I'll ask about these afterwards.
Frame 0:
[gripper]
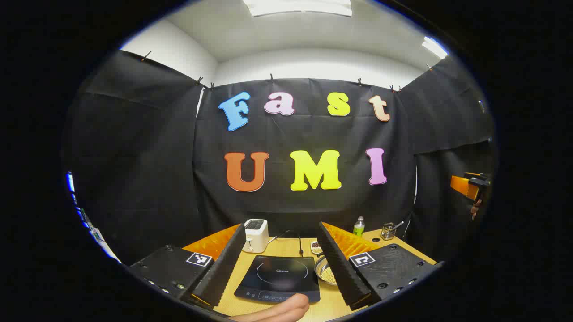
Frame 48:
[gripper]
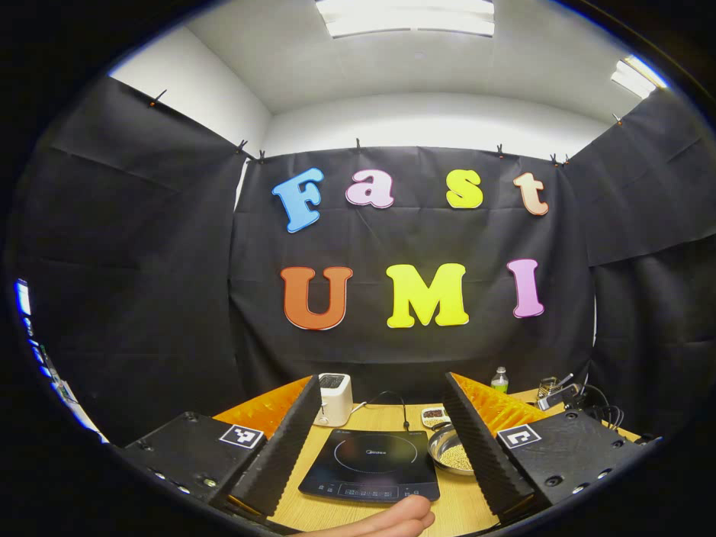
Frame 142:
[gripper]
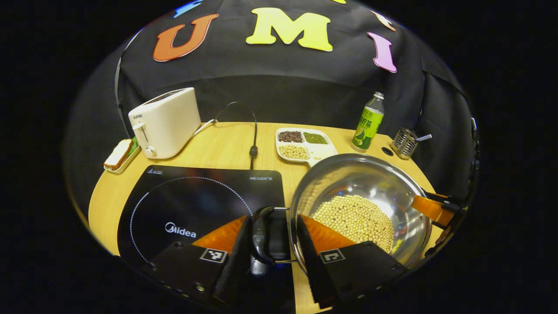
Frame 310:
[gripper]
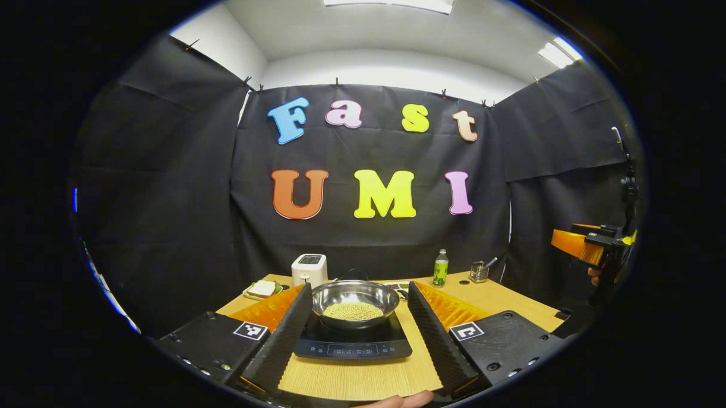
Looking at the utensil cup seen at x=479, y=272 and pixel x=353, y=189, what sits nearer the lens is the utensil cup seen at x=479, y=272.
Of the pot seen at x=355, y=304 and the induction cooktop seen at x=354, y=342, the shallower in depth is the induction cooktop.
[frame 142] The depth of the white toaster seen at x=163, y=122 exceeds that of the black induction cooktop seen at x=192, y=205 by 63 mm.
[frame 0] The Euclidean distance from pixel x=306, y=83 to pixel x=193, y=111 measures 955 mm.
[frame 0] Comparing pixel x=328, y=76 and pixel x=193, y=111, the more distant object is pixel x=328, y=76.
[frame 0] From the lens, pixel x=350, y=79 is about 1069 mm away.
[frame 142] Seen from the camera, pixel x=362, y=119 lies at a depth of 304 mm.
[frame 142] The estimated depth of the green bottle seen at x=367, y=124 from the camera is 292 mm.
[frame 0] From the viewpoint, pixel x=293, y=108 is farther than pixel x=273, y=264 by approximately 523 mm.
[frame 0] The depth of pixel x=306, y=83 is 1005 mm.
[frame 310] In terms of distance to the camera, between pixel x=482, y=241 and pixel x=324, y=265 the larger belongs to pixel x=482, y=241.
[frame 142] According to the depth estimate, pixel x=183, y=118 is 291 mm from the camera.
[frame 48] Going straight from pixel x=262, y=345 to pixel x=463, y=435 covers 1047 mm.
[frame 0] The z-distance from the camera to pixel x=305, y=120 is 966 mm.
